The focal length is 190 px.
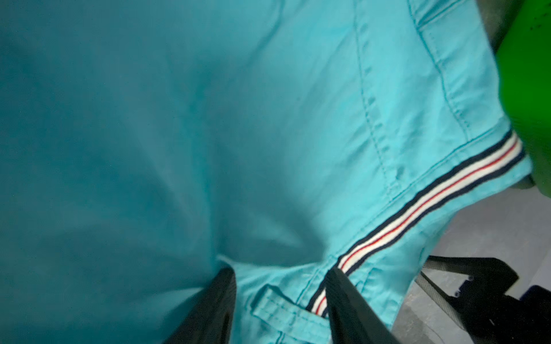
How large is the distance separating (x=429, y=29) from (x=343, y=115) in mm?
53

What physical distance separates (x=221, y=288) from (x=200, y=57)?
0.087m

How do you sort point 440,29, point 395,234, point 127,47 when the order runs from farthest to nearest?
point 395,234 → point 440,29 → point 127,47

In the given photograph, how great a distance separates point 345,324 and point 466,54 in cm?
12.3

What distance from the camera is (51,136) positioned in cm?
6.2

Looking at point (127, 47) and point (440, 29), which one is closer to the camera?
point (127, 47)

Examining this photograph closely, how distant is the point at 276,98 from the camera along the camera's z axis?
78 mm

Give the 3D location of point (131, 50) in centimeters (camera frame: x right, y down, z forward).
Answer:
(-4.9, -3.8, 6.5)

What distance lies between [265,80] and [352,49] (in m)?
0.037

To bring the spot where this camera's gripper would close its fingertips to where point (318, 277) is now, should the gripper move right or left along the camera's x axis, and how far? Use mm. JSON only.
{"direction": "right", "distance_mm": 22}

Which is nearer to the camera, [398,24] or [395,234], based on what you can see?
[398,24]

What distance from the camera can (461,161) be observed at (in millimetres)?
104

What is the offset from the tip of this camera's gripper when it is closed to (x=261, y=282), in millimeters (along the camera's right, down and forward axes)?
(-8, 2, 0)

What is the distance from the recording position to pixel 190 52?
2.77 inches

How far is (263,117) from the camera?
0.079 meters

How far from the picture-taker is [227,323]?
0.293 feet

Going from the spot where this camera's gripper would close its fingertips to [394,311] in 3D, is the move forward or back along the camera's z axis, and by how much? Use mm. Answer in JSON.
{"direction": "forward", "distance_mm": 38}

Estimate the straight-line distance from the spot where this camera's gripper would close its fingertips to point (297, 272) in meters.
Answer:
0.011

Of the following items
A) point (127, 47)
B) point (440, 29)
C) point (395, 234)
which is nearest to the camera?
point (127, 47)

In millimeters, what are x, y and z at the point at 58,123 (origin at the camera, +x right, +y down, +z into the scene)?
(-70, -14, 62)

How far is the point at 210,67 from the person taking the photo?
73 mm

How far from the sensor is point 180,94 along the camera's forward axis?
0.074 metres

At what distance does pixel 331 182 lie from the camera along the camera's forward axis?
0.091m

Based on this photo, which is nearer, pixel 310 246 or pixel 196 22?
pixel 196 22

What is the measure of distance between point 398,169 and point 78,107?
0.428 ft

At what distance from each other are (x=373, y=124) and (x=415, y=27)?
0.042m

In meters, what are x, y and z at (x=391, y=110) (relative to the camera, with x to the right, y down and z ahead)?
(0.052, -0.025, 0.087)
